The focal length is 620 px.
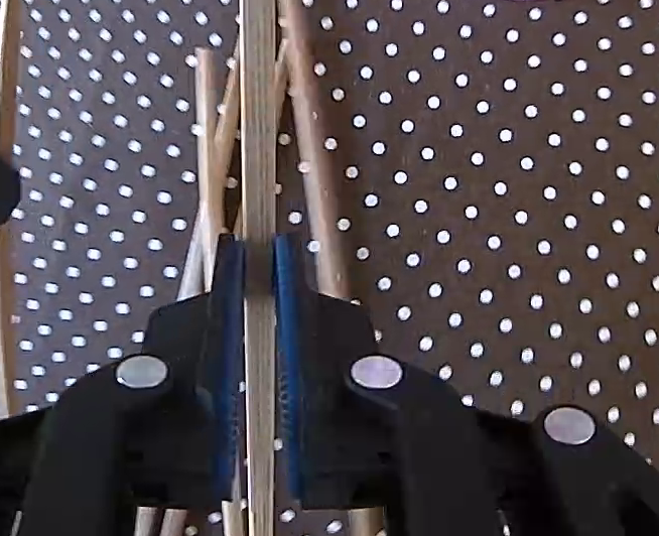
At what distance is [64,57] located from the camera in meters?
0.204

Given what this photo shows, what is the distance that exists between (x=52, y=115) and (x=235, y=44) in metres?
0.074

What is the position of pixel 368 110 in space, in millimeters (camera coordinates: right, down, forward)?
(12, -46, 181)

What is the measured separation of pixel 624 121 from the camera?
0.544 feet

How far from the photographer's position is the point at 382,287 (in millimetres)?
179

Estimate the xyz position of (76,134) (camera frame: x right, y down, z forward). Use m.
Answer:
(-0.089, -0.044, 0.202)

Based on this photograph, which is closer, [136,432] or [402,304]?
[136,432]

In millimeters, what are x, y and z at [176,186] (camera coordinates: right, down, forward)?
(-48, -25, 193)

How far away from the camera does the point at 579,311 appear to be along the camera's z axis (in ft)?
0.550

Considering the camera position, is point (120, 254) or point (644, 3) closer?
point (644, 3)

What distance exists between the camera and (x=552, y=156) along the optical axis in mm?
169

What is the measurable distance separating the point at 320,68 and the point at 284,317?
11.0cm

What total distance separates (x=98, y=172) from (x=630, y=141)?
170 mm

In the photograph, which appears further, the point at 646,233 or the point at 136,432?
the point at 646,233

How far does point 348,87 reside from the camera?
0.182 metres

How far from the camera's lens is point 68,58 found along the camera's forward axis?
20.4cm

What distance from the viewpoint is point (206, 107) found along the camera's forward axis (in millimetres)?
189

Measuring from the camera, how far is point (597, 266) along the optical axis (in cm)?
16.7

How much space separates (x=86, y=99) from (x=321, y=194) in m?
0.093

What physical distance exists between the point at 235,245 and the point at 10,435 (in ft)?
0.193

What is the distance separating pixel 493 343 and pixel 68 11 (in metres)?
0.189

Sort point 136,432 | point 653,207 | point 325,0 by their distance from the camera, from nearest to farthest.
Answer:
1. point 136,432
2. point 653,207
3. point 325,0

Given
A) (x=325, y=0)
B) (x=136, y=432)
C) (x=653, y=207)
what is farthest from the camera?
(x=325, y=0)
